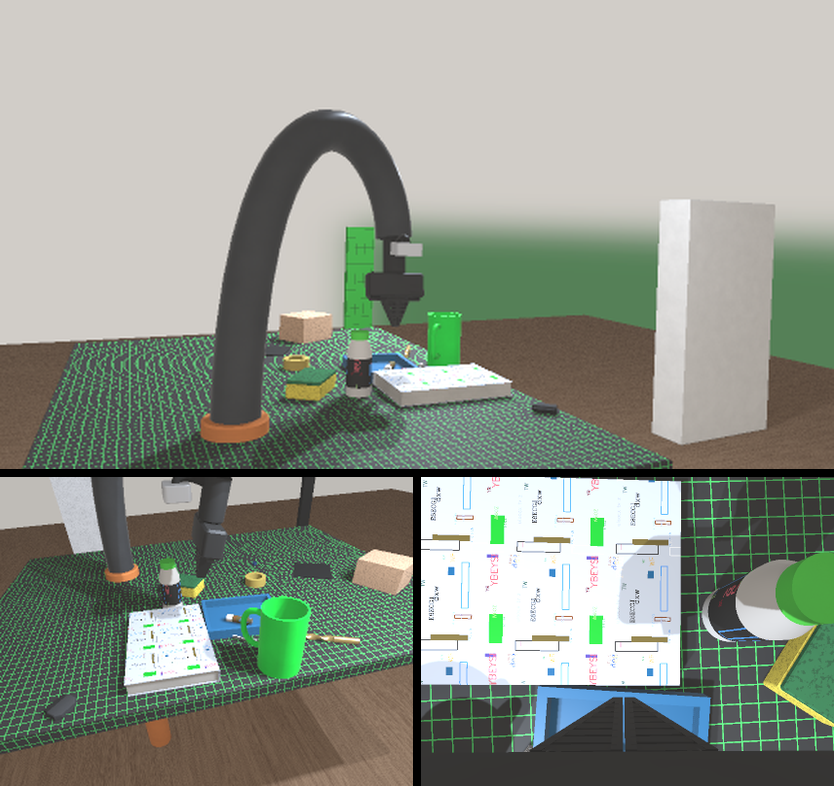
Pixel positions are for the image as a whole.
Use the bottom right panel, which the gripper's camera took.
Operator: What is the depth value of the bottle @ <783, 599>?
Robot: 13.5 cm
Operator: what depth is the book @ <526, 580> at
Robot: 20.4 cm
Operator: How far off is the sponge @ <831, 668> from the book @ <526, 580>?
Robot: 21.3 cm
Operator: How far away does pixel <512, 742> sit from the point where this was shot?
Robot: 22.2 cm
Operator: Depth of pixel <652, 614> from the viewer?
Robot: 20.8 cm
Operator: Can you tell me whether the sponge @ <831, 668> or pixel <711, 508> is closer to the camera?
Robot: the sponge @ <831, 668>
